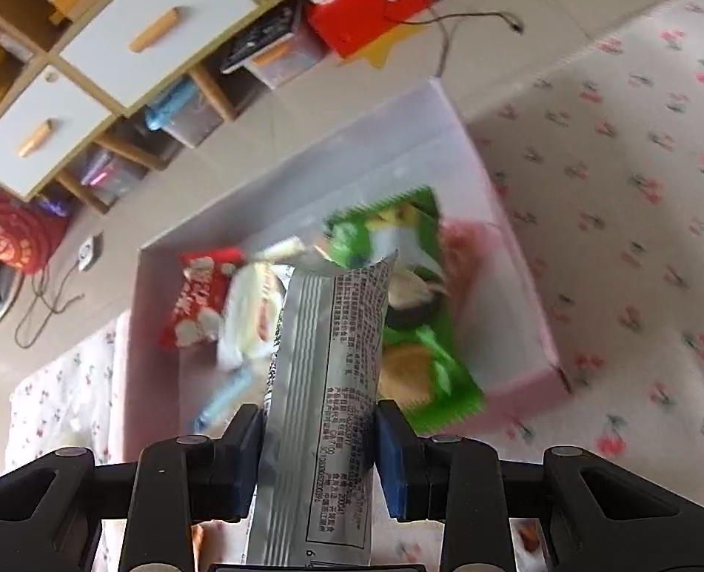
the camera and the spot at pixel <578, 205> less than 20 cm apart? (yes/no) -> no
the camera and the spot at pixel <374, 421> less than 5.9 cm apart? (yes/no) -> no
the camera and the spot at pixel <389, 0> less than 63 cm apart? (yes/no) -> no
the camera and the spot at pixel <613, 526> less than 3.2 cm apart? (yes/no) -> no
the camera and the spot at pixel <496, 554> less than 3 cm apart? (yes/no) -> no
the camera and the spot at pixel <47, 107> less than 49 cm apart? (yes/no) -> no
